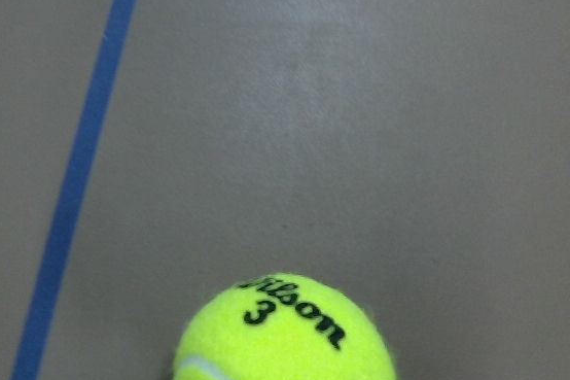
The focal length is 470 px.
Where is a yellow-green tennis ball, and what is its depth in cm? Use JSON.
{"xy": [280, 341], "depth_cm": 12.2}
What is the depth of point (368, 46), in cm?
23.4
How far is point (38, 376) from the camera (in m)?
0.191
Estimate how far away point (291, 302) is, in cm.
13.0
